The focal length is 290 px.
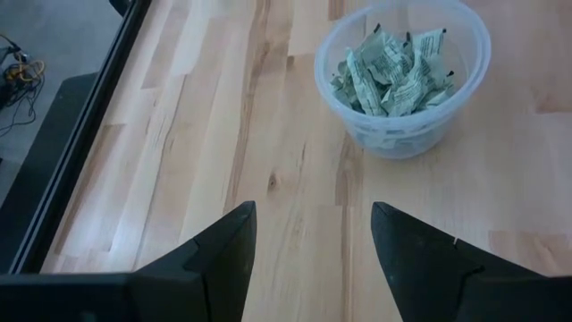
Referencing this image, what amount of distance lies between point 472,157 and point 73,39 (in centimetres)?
297.4

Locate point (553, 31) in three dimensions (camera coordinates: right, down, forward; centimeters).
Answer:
(22.4, -11.2, 24.3)

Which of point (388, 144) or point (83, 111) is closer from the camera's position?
point (388, 144)

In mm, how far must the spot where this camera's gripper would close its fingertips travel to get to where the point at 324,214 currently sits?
140

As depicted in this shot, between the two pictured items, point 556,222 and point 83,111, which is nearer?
point 556,222

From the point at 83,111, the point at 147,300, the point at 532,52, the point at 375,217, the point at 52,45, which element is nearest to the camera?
the point at 147,300

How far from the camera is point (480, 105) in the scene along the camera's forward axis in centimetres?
23.9

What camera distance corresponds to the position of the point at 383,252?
0.309ft

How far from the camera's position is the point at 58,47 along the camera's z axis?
7.660 feet

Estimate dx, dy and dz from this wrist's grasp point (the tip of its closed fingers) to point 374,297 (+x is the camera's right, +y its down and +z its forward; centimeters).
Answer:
(5.3, 7.7, 10.0)

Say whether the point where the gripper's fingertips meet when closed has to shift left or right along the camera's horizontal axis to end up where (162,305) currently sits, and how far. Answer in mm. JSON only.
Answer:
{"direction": "left", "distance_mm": 29}

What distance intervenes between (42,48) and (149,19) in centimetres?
279.3

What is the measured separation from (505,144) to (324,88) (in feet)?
0.491

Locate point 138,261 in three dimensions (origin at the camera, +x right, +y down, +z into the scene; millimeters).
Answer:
(-151, 98, 289)

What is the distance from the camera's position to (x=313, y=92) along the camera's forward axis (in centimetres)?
30.1

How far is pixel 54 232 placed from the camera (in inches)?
13.46

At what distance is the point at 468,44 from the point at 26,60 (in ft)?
10.818

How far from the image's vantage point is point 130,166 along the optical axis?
34.6 centimetres

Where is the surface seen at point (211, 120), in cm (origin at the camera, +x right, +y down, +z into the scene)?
(-8.9, -5.1, 33.4)

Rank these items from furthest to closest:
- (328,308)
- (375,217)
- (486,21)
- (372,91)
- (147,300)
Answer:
(486,21), (328,308), (372,91), (375,217), (147,300)

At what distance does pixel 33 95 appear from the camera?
2155mm

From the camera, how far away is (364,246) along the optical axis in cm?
22.6

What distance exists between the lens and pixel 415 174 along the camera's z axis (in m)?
0.234

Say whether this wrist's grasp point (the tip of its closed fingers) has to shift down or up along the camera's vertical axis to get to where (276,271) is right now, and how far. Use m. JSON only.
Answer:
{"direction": "down", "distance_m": 0.070}

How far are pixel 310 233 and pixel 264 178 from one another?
0.230 feet

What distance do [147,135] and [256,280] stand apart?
0.230 metres

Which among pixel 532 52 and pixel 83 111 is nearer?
pixel 532 52
